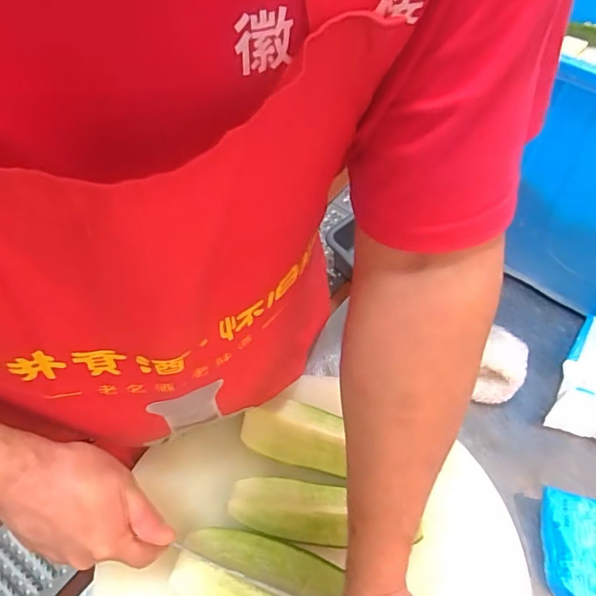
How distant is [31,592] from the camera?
110.7cm

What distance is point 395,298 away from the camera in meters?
0.315

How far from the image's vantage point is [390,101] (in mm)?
247

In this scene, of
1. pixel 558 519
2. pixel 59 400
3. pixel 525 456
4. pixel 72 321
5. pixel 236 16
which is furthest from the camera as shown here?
pixel 525 456

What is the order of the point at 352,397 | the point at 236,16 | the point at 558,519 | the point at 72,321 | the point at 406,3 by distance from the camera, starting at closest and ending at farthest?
the point at 236,16 < the point at 406,3 < the point at 72,321 < the point at 352,397 < the point at 558,519

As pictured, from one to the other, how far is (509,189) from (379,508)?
21.3cm

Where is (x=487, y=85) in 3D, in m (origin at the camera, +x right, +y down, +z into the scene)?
(0.080, -0.087, 0.232)

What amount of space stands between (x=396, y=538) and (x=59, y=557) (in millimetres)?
241

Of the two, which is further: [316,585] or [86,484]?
[316,585]

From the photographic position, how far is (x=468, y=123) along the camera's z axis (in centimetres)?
24.6

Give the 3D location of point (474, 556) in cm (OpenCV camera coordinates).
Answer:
(18.0, 26.9, 48.3)

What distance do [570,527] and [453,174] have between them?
0.432 metres

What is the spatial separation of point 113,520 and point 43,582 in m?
1.095

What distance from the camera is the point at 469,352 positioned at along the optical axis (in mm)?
313

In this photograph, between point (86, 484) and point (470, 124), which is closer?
point (470, 124)

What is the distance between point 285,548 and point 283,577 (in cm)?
2.6

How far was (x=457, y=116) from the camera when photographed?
0.241 m

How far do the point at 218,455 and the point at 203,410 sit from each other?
148 millimetres

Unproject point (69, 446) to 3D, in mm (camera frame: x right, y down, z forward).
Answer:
(-169, 111, 342)

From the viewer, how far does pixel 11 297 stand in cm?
22.4

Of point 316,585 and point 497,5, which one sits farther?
point 316,585

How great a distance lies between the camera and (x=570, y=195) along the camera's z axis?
0.577 meters

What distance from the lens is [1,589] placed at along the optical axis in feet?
3.637
